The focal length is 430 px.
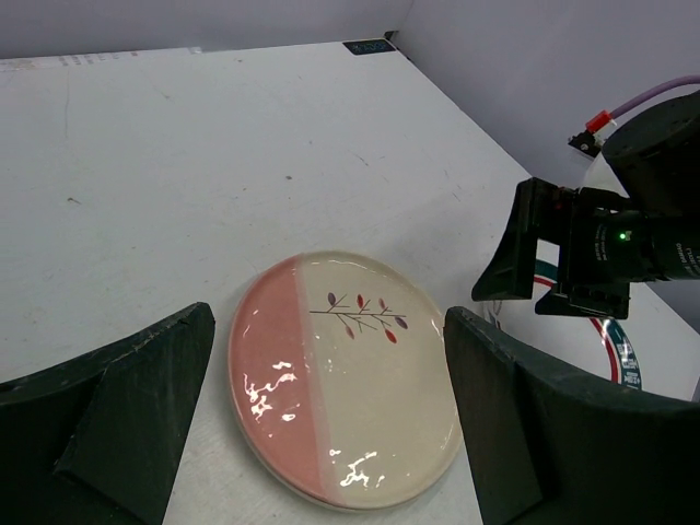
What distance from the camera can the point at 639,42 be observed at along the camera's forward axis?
56.7cm

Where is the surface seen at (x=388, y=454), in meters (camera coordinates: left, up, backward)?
(-0.035, -0.140, -0.319)

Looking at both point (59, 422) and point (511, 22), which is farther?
point (511, 22)

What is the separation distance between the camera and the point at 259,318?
33.7cm

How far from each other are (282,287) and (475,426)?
0.26 metres

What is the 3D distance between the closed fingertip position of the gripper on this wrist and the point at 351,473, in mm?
199

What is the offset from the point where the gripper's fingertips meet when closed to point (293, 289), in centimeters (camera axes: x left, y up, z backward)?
(3.5, -0.2, -21.5)

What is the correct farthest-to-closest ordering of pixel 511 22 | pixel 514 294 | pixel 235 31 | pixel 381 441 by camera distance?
pixel 511 22
pixel 235 31
pixel 514 294
pixel 381 441

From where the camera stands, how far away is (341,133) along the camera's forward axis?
0.55m

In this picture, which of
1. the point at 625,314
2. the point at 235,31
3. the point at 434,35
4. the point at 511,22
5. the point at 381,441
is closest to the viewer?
the point at 381,441

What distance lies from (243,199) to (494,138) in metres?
0.51

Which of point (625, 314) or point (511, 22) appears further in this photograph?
point (511, 22)

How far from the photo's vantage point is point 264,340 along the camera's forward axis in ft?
1.08

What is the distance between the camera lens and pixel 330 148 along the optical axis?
52.7 cm

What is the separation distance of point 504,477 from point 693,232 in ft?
0.87

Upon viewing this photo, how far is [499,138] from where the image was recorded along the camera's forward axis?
745mm

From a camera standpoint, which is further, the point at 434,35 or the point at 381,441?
the point at 434,35

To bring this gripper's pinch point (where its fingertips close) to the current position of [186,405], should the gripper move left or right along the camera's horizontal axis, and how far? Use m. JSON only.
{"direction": "left", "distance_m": 0.041}

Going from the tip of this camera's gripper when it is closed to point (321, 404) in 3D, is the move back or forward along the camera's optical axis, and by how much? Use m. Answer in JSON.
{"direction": "forward", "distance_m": 0.171}

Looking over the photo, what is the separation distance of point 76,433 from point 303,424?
24.7cm

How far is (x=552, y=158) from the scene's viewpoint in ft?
2.28

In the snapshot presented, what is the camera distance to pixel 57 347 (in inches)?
11.57

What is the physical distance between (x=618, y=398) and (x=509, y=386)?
0.03 m

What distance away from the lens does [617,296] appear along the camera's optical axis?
36.4cm

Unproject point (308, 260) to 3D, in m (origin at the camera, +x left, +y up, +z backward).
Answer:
(0.029, 0.005, -0.384)

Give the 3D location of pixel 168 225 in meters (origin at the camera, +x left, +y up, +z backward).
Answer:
(0.154, 0.036, -0.381)

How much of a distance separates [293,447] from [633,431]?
27.4cm
